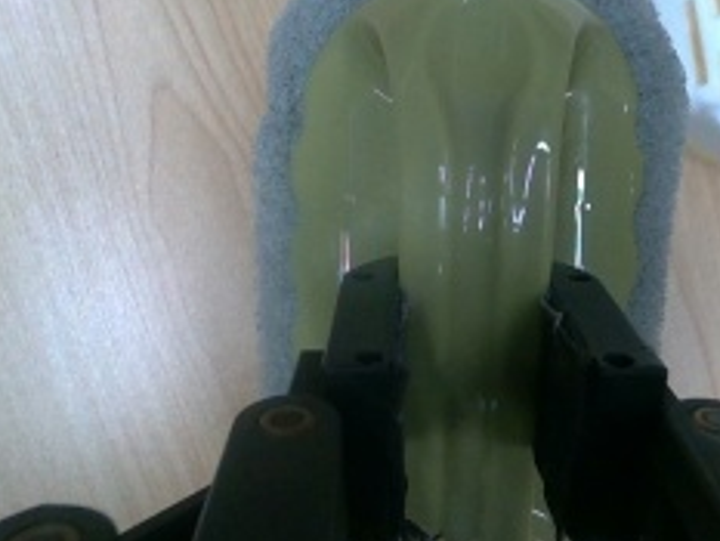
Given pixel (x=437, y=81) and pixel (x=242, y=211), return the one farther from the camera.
pixel (x=242, y=211)
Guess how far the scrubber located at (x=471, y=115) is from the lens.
0.090 meters
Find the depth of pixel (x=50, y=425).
0.178 meters
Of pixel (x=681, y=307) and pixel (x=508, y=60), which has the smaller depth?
pixel (x=508, y=60)
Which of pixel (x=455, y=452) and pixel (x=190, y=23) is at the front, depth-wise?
pixel (x=455, y=452)
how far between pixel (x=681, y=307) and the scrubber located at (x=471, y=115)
0.136 meters
